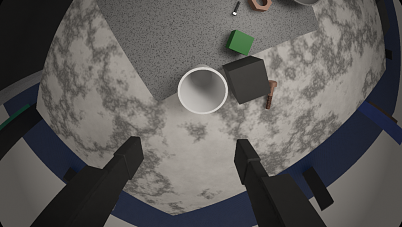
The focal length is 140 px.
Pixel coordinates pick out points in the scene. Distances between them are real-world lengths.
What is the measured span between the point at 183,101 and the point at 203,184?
1.227 feet

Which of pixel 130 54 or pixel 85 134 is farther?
pixel 85 134

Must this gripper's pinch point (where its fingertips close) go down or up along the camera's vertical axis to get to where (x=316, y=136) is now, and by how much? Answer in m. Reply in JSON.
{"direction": "down", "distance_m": 0.049}

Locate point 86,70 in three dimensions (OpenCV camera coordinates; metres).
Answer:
(-0.281, -0.107, 0.258)

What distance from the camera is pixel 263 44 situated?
0.25m

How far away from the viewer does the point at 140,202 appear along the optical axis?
2110 mm

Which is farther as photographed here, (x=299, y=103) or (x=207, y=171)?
(x=207, y=171)

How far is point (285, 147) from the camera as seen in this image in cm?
38.6

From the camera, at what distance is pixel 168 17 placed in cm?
22.0

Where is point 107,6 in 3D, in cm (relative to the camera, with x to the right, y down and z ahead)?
(-19.8, -22.8, 19.2)

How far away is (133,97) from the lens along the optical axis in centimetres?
29.8

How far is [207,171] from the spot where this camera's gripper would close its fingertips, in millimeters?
346

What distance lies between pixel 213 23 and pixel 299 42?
203 millimetres

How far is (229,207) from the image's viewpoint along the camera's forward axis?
2205mm

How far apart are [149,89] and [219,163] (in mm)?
285

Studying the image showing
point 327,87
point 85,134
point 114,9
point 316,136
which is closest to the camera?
point 114,9

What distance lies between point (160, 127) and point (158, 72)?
0.446ft

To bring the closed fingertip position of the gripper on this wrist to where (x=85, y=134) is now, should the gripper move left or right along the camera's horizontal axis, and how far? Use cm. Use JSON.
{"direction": "left", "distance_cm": 36.4}

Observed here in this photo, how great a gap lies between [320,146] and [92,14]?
2524 millimetres

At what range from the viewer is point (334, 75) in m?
0.27

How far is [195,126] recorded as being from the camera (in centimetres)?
33.8

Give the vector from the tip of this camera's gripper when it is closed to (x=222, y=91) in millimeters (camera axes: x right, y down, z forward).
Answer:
(43, -64, 93)

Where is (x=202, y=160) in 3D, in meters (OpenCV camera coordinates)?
(0.005, 0.137, 0.396)

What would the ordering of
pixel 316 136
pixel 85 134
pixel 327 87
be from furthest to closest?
pixel 316 136 > pixel 85 134 > pixel 327 87

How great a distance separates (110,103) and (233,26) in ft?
1.07

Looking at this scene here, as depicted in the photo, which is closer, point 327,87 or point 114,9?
point 114,9

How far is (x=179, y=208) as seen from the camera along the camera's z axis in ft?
1.85
